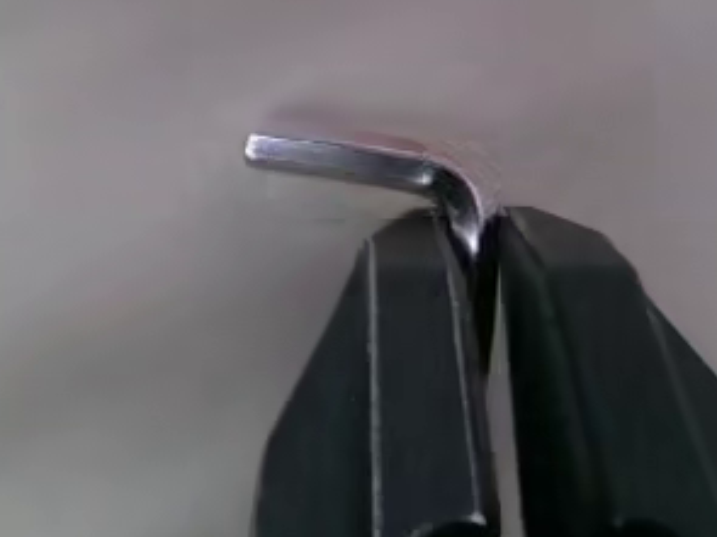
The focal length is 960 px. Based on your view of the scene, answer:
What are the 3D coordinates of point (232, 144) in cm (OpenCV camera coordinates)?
(-1.5, -1.4, 11.0)

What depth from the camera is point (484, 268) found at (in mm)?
89

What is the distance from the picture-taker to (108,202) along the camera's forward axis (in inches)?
4.40

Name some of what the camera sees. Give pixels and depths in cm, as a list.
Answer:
- loose hex key (368, 159): 10.5 cm

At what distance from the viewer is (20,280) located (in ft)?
0.37

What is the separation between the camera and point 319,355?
7.3 centimetres

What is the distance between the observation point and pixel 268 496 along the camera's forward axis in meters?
0.06

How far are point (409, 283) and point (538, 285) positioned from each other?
10 mm

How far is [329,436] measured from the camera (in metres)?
0.07

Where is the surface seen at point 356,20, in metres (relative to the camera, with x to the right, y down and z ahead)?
(0.000, -0.030, 0.112)

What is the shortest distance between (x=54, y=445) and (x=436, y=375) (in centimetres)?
5.8

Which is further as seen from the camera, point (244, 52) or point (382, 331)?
point (244, 52)

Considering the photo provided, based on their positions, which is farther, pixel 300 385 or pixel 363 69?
pixel 363 69

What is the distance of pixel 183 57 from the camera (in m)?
0.11

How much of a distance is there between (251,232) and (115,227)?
0.02 meters

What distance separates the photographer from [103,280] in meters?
0.11

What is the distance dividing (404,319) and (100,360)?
50 millimetres
